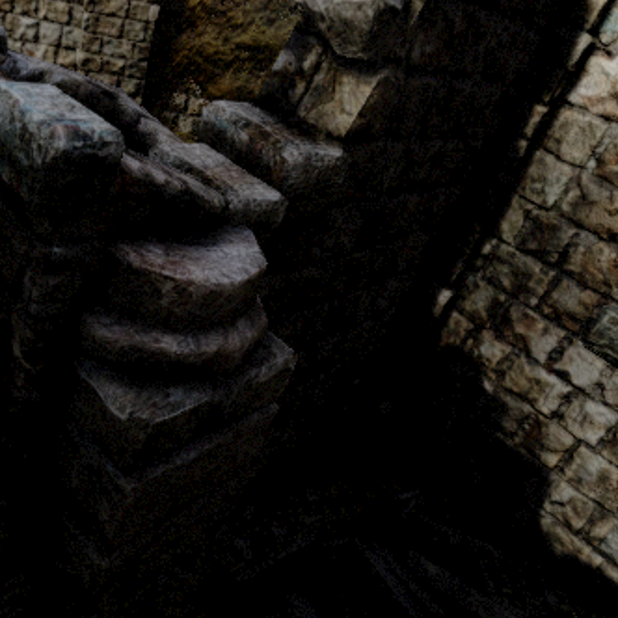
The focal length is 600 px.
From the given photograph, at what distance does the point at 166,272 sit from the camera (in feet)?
7.20

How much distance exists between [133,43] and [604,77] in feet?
28.6

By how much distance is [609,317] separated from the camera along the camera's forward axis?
5.94 metres

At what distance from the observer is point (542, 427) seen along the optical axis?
6617 mm

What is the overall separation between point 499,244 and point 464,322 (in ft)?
3.18

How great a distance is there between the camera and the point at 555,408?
6.49 metres

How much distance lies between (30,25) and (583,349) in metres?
10.6

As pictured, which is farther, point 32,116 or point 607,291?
point 607,291

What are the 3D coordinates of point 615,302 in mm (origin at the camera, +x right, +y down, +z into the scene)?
(2886, -72, 5936)

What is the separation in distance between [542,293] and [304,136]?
3718 mm

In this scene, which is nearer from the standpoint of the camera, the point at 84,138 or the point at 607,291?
the point at 84,138

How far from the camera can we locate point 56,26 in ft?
35.2

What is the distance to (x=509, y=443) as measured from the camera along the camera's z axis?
6.88 m

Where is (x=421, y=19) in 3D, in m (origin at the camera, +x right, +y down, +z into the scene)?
(0.67, -1.75, 3.63)

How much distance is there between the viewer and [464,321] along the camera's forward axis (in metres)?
6.85

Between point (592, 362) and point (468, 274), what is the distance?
4.90 feet

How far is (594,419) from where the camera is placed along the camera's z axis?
20.6ft

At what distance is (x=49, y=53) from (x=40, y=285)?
428 inches

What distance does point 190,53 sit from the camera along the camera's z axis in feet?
38.6

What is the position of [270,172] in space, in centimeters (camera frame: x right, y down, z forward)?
(-22, -77, 331)
